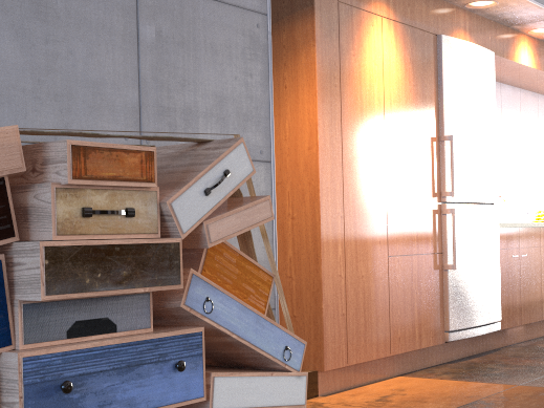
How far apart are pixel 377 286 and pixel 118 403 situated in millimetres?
3700

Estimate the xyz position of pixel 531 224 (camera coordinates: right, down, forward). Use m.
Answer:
(2.30, 0.19, 8.24)

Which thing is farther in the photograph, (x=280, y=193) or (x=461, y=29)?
(x=461, y=29)

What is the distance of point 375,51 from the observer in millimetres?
6191

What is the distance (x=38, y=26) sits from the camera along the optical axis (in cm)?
334

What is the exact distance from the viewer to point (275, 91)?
229 inches

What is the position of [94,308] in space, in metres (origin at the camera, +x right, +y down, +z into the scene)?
(-0.49, 0.29, 2.57)

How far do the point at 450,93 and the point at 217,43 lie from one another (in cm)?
322

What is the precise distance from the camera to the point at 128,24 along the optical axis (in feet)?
12.1

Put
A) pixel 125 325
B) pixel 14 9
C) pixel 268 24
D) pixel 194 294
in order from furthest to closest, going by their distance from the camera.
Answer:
pixel 268 24, pixel 14 9, pixel 194 294, pixel 125 325

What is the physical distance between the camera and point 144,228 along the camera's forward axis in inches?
105

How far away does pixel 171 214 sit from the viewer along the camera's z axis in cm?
272

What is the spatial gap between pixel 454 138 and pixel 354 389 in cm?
218

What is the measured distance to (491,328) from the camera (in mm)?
7356

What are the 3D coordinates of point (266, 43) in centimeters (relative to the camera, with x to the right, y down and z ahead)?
(-3, -76, 442)

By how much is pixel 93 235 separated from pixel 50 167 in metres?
0.22

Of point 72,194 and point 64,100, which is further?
point 64,100

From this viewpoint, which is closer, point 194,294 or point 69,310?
point 69,310

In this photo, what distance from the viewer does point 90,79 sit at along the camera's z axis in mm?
3530

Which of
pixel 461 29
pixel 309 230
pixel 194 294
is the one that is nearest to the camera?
pixel 194 294

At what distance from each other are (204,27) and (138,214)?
5.36 feet

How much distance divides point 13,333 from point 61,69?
4.38 feet

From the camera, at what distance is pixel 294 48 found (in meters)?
5.72
